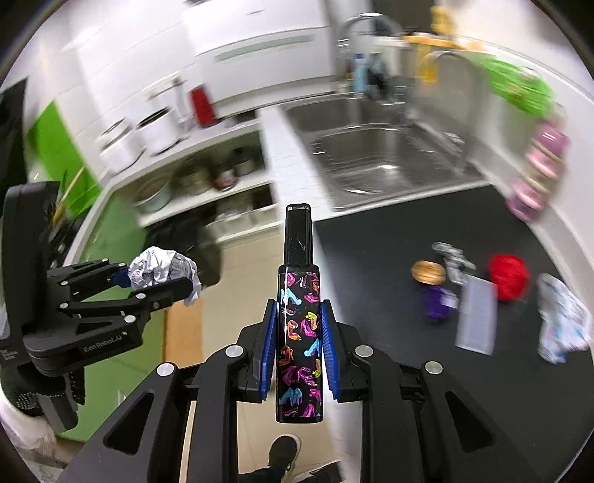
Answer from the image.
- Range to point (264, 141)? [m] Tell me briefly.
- In this image, the depth of point (264, 141) is roughly 0.621 m.
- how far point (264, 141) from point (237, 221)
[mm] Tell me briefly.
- As the crow flies, point (264, 141) to point (237, 221) is 837 mm.
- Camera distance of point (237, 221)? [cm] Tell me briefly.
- Measured from the camera, point (237, 221) is 139.7 cm away.
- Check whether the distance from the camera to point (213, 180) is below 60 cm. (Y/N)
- N.
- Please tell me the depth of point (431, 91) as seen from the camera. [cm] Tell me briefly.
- The distance from the camera to point (431, 91) is 34.7 cm.
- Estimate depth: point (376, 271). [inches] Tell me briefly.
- From the viewpoint of this photo, point (376, 271) is 11.9 in away.
